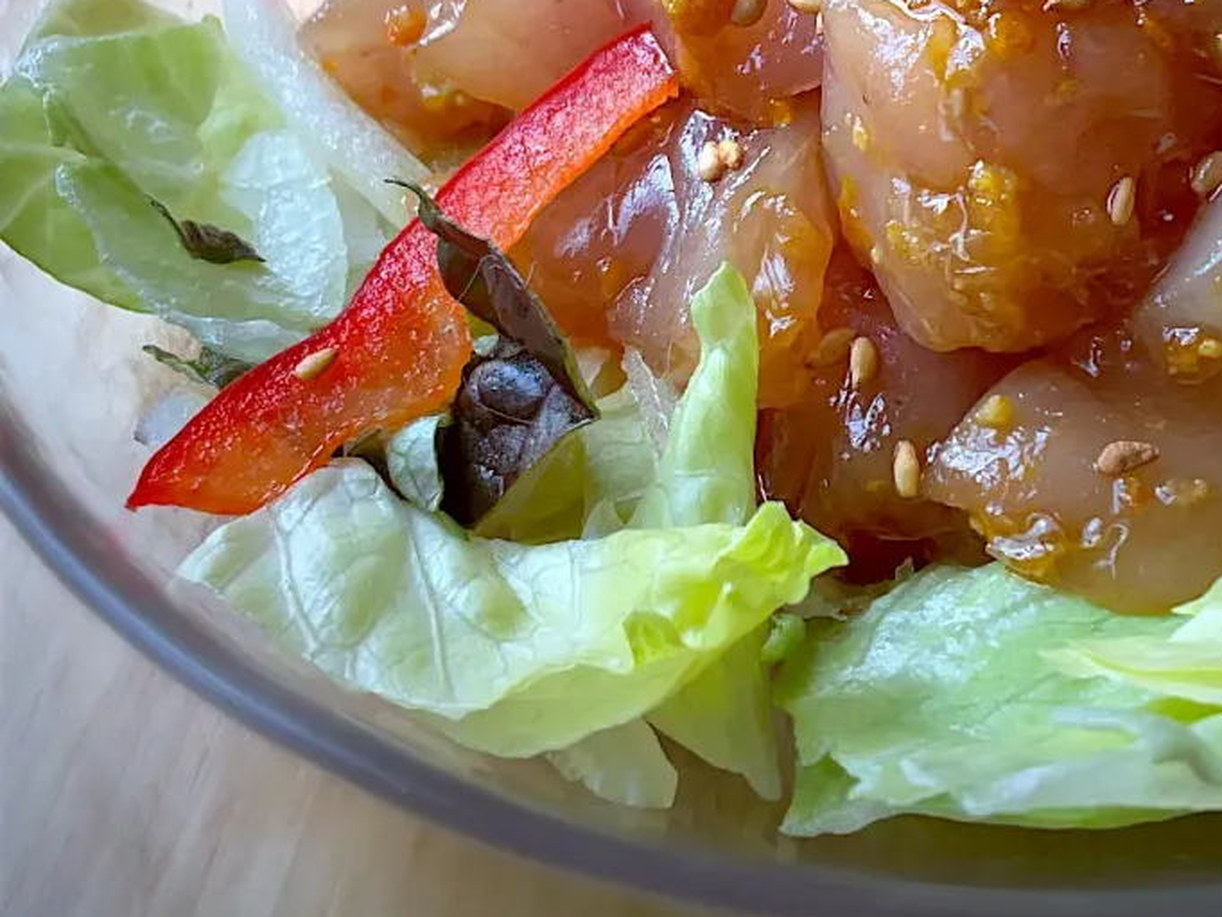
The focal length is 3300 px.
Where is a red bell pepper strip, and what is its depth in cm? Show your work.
Location: (399, 305)
Edges: (196, 506), (661, 51)
Size in pixels = sqrt((661 - 196)**2 + (506 - 51)**2) = 651 px
Real size ~ 5.2 cm
Depth = focal length * real size / size in pixels = 3300 * 5.2 / 651 = 26.4 cm
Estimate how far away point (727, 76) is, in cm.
26.7
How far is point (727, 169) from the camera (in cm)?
26.5
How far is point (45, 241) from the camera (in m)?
0.271
